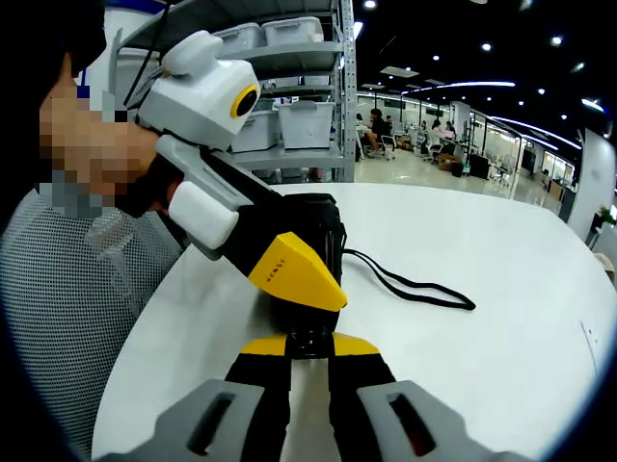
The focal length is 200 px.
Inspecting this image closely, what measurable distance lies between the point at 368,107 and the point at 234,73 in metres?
6.490

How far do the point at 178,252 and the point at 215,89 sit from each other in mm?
232

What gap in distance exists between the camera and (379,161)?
4039 mm

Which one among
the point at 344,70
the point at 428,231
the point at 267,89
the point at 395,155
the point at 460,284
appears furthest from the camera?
the point at 395,155

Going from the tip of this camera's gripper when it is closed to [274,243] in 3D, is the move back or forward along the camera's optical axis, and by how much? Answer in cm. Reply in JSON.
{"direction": "back", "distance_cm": 4.1}

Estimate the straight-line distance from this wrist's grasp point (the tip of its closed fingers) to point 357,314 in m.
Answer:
0.045

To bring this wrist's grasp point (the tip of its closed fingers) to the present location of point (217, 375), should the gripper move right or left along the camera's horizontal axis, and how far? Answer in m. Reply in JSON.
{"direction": "left", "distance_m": 0.072}

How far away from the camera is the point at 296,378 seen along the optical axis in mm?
112

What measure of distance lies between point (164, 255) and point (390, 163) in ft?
14.620

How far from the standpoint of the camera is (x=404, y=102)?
15.503 feet

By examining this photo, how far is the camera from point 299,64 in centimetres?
87.5

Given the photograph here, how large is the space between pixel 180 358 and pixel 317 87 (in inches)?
84.75

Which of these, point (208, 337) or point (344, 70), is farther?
point (344, 70)

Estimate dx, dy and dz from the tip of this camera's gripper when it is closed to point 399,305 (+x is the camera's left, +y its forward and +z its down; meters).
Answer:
(-0.073, 0.035, -0.002)

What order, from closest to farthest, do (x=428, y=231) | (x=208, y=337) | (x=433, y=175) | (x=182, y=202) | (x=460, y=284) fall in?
(x=182, y=202), (x=208, y=337), (x=460, y=284), (x=428, y=231), (x=433, y=175)

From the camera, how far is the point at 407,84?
4370 millimetres

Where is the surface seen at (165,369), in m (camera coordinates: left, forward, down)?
(0.116, 0.103, 0.103)

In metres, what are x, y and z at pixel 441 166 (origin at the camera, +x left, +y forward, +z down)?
(-2.908, 3.731, -1.614)

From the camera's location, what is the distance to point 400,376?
106 mm

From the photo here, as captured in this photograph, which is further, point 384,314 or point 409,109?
point 409,109

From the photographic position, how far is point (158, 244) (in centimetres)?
21.3

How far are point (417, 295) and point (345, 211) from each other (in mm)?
179

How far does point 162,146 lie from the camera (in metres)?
0.076

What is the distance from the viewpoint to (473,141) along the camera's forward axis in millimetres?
3655

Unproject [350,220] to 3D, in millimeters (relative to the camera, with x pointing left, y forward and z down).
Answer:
(-54, 287, -25)

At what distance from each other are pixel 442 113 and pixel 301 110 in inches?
247.35

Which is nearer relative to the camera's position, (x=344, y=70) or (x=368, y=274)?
(x=368, y=274)
